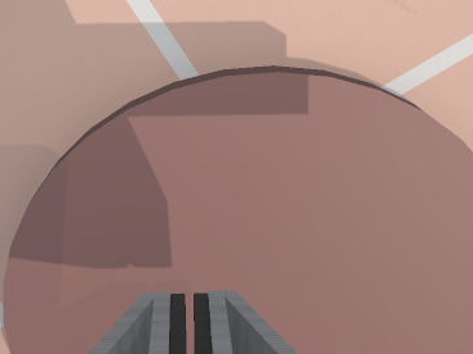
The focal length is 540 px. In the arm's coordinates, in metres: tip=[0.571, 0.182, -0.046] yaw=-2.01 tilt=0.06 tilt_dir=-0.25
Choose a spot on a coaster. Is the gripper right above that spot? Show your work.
Coaster: pixel (271, 221)
Spot straight below the gripper: (189, 265)
Offset right in the image ≈ 0.013 m
Offset up in the image ≈ 0.008 m
Image right, in the arm's axes = (cos(yaw), sin(yaw)) = (cos(-2.01), sin(-2.01)) = (-0.425, -0.905)
Image up, in the arm's axes = (-sin(yaw), cos(yaw)) = (0.905, -0.425)
Move = offset right × image right + offset up × image up = 0.013 × (-0.425, -0.905) + 0.008 × (0.905, -0.425) = (0.002, -0.015) m
New position = tip + move = (0.571, 0.182) + (0.002, -0.015) = (0.573, 0.167) m
Distance to move = √(0.002² + (-0.015)²) = 0.015 m
Lined up (within 0.02 m)? 0.015 < 0.02, so yes
